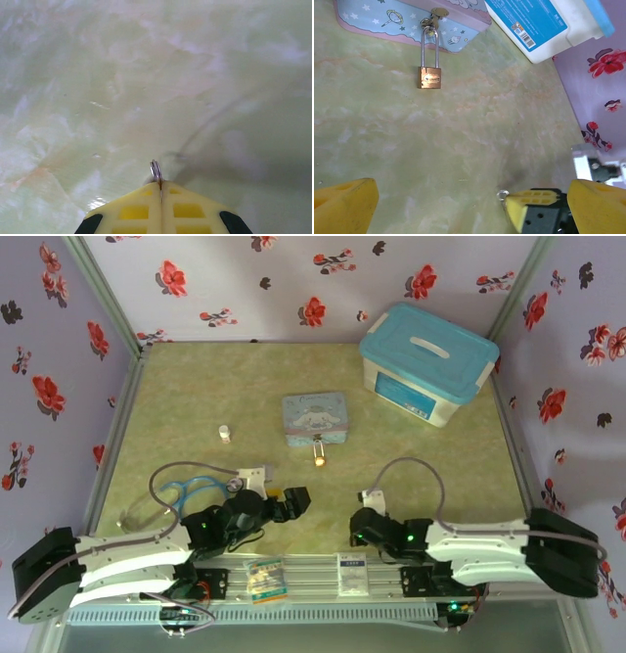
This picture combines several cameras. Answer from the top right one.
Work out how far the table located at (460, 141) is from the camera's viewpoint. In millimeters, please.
Approximately 250 millimeters.
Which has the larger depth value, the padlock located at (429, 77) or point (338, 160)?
The padlock located at (429, 77).
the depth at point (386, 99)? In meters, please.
Approximately 0.201 meters.
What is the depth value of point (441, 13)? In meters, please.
Approximately 0.213 meters.
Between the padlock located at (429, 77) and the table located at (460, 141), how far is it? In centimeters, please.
Approximately 8.9 centimeters.
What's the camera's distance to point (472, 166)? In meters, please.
Approximately 0.248 meters.
